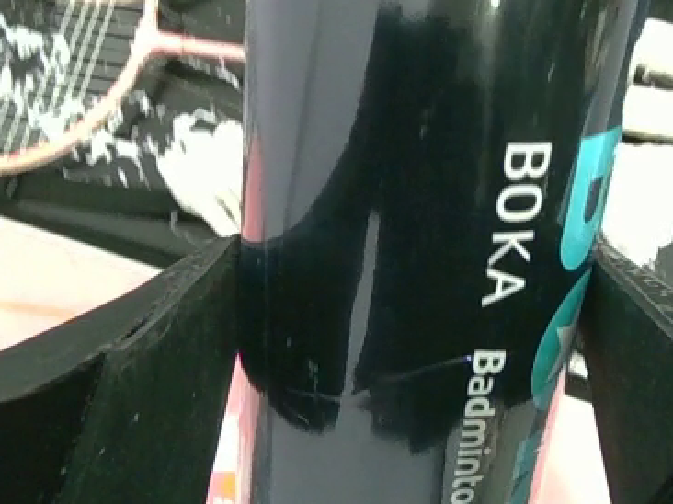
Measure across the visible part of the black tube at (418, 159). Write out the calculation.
Physical span ≈ 5.6 cm
Edge pixels: (249, 156), (610, 164)
Span in the image = √((610 - 249)² + (164 - 156)²) = 361 px
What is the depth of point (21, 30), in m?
0.461
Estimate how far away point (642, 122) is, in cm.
39.2
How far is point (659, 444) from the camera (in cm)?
10.0
